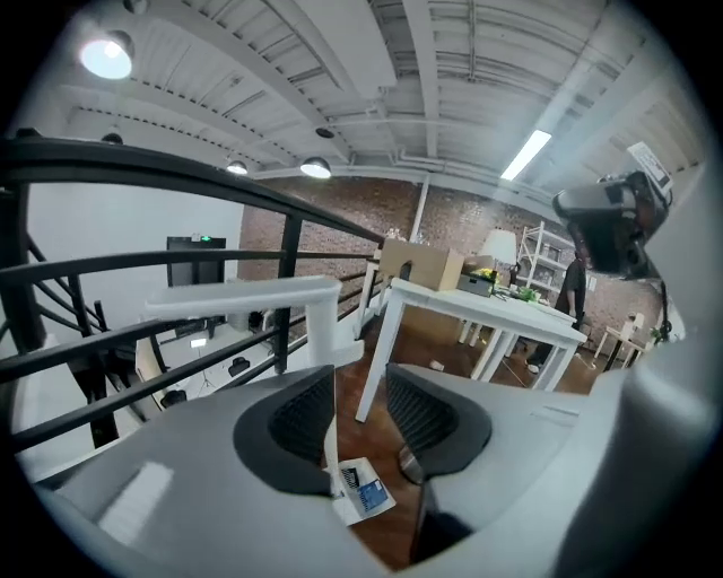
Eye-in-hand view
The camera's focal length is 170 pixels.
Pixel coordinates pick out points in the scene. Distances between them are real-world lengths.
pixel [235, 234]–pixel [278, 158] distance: 2.85 m
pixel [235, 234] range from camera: 4.74 m
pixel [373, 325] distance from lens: 1.90 m
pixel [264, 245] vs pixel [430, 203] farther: pixel [264, 245]
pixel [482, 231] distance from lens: 2.83 m
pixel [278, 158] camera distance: 3.51 m
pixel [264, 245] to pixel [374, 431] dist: 5.25 m
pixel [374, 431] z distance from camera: 0.71 m
